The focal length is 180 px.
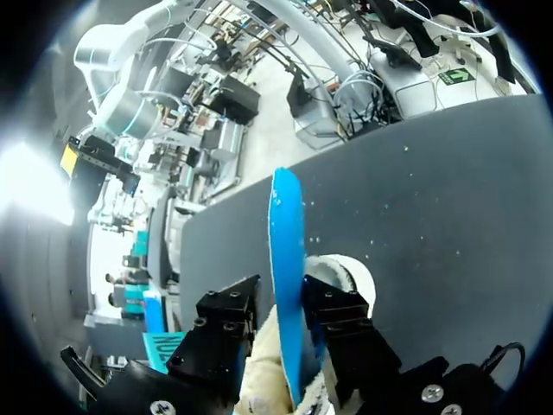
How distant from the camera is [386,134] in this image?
16.3 centimetres

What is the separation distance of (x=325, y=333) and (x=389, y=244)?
0.12 m

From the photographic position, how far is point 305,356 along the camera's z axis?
17.1cm

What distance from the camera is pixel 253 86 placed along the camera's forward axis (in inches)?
88.07

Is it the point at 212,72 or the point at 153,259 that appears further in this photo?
the point at 212,72

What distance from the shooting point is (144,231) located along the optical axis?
206.6 centimetres

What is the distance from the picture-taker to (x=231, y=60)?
105.08 inches

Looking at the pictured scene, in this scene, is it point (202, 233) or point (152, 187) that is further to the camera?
point (152, 187)

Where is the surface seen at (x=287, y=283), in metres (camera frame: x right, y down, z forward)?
(0.003, 0.037, 0.090)

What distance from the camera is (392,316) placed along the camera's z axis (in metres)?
0.12

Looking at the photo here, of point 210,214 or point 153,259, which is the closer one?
point 210,214

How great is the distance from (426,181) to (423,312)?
0.12 m

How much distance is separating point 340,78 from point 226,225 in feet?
2.92

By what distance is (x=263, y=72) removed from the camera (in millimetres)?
2198

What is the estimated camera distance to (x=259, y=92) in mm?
2052

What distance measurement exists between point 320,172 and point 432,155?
0.443ft

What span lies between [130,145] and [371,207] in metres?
1.89

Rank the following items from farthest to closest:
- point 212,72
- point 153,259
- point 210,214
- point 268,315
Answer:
point 212,72, point 153,259, point 210,214, point 268,315

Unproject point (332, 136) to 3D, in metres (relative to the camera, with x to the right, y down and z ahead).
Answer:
(0.273, -0.409, 0.897)

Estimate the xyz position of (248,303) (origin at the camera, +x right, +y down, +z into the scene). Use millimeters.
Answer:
(-16, 44, 78)

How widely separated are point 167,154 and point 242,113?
2.21m

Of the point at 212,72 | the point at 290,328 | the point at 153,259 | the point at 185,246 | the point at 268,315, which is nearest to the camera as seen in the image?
the point at 290,328

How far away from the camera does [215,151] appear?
174.9 cm
